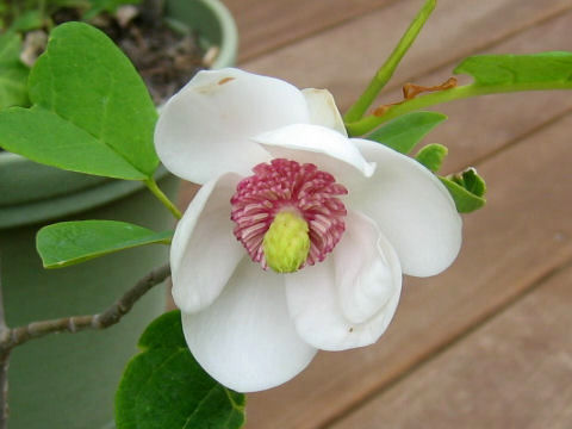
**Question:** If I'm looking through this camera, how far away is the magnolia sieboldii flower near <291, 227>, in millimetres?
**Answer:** 365

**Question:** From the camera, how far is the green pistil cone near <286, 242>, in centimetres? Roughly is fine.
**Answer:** 36

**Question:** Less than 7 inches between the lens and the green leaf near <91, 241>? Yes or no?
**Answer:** no

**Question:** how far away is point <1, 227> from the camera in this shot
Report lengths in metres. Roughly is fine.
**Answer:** 0.53

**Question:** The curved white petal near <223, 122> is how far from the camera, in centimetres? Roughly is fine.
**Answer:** 36

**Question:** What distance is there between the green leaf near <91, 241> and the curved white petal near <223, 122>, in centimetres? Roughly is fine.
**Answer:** 5

